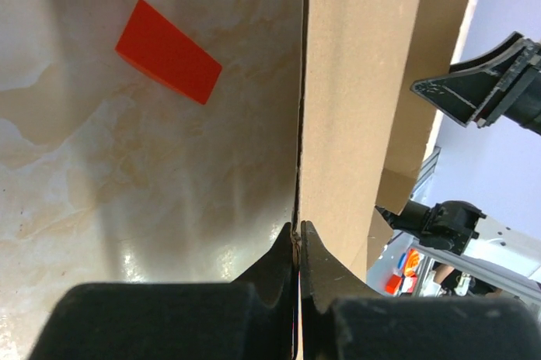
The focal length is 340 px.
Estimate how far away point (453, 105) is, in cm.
39.5
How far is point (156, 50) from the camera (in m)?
0.15
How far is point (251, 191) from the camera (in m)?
0.27
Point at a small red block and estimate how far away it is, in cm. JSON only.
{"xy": [155, 46], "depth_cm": 14.5}
